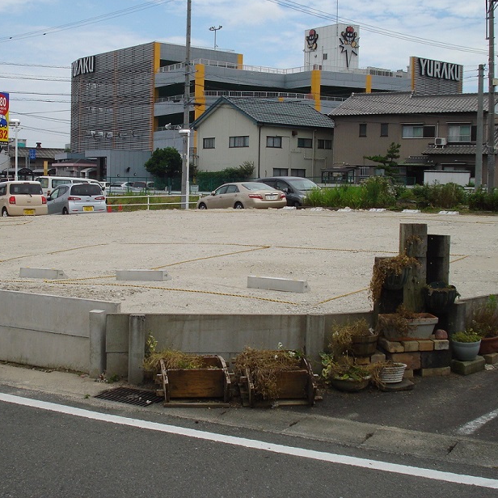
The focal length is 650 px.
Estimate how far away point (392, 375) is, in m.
6.684
